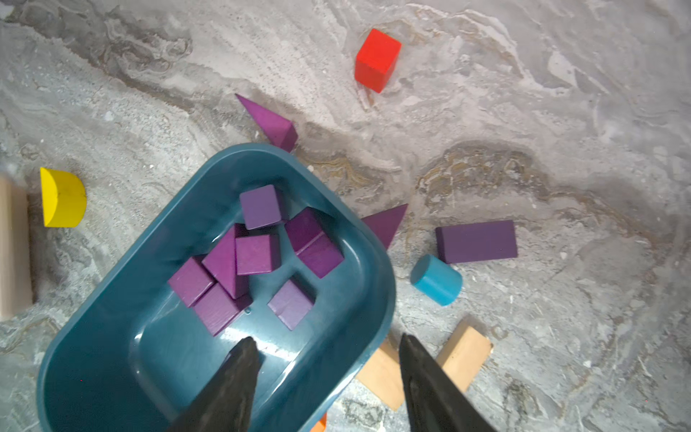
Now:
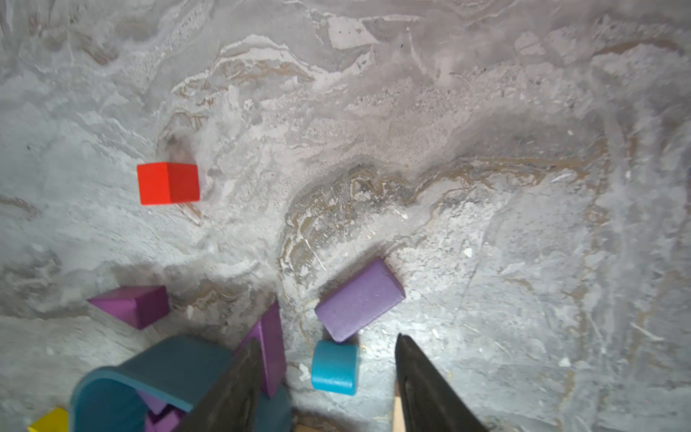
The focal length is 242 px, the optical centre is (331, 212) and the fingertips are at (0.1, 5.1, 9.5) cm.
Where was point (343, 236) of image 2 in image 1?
[482, 192]
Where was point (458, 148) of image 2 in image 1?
[591, 185]
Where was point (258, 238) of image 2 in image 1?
[412, 152]
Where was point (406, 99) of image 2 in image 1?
[576, 134]
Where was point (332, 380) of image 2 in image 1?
[438, 286]
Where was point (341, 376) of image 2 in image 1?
[446, 287]
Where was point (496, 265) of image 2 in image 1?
[577, 274]
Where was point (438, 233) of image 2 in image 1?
[550, 230]
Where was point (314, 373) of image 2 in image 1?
[426, 273]
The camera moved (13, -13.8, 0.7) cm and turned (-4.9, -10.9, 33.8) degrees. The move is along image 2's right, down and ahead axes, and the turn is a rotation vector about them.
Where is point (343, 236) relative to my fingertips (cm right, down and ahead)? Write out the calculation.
Same point in image 1: (482, 192)
Lens distortion: small
Corrected for the turn = (482, 192) rotated by (4.9, 10.9, -33.8) degrees = (506, 58)
Disparity in y = 58 - 236 = -178 px
Pixels from centre = 58 - 212 = -154 px
Depth = (focal length × move down - pixels from centre × move ahead) / disparity = (242 × (-13.8) - (-154) × 0.7) / (-178) = (-3339.6 - (-107.8)) / (-178) = -3231.8 / (-178) = 18.2 cm
Right of the camera = (x - centre x) × depth / focal length = (343 - 331) × 18.2 / 242 = 0.9 cm
Down from the camera = (y - centre y) × depth / focal length = (236 - 212) × 18.2 / 242 = 1.8 cm
Offset = (right, down, depth) - fingertips = (0.9, 1.8, 18.2) - (0.1, 5.1, 9.5) = (0.8, -3.3, 8.7) cm
Between the fingers? no
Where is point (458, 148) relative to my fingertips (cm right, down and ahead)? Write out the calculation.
Same point in image 1: (591, 185)
Lens distortion: small
Corrected for the turn = (591, 185) rotated by (4.9, 10.9, -33.8) degrees = (639, -47)
Disparity in y = -47 - 148 = -195 px
Pixels from centre = -47 - 212 = -259 px
Depth = (focal length × move down - pixels from centre × move ahead) / disparity = (242 × (-13.8) - (-259) × 0.7) / (-195) = (-3339.6 - (-181.3)) / (-195) = -3158.3 / (-195) = 16.2 cm
Right of the camera ≈ 8.6 cm
Down from the camera ≈ -4.0 cm
Offset = (right, down, depth) - fingertips = (8.6, -4.0, 16.2) - (0.1, 5.1, 9.5) = (8.5, -9.1, 6.7) cm
Between the fingers? no
